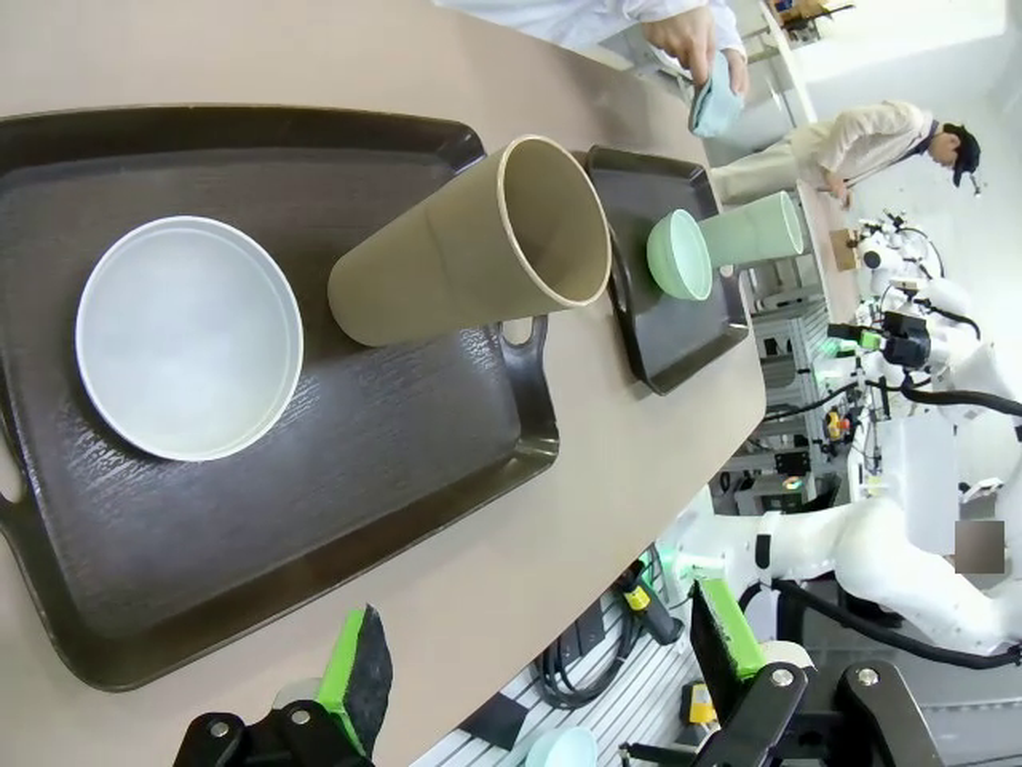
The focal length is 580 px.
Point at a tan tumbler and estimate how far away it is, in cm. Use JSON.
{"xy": [508, 243], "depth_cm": 26.0}
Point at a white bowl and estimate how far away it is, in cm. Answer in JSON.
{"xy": [189, 320], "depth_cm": 28.1}
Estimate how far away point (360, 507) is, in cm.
38.3
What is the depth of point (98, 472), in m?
0.242
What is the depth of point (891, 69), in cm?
272.9
